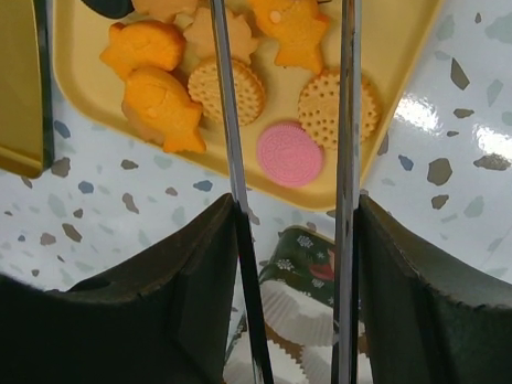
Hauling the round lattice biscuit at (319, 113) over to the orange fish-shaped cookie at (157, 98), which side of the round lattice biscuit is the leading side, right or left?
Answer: left
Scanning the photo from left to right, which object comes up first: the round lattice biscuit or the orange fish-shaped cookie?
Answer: the orange fish-shaped cookie
